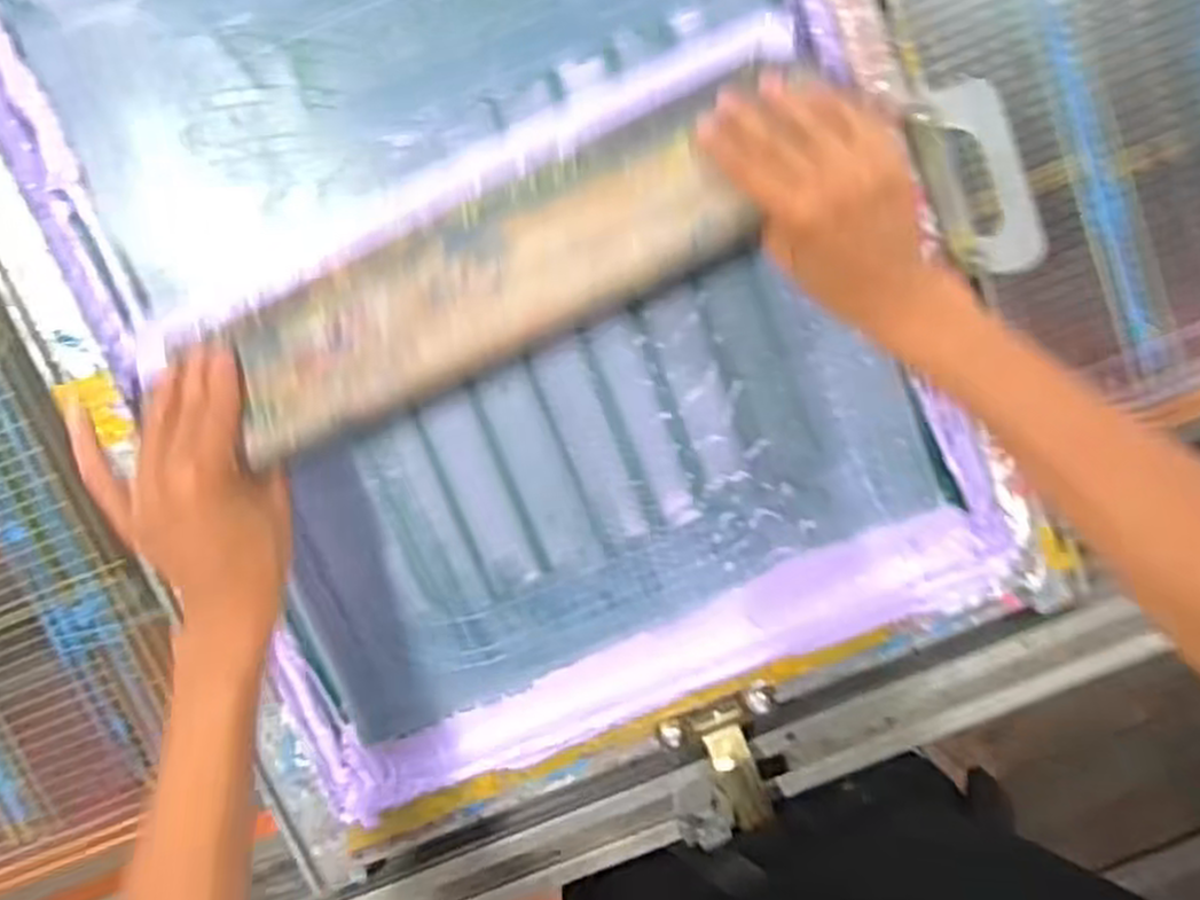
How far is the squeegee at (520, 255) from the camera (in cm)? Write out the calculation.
Edges: (241, 446), (752, 206)
Real size ~ 34.3 cm
Apparent size = sqrt((752 - 241)**2 + (446 - 206)**2) = 565 px
Focal length ~ 850 px
Distance = focal length * real size / apparent size = 850 * 34.3 / 565 = 51.6 cm
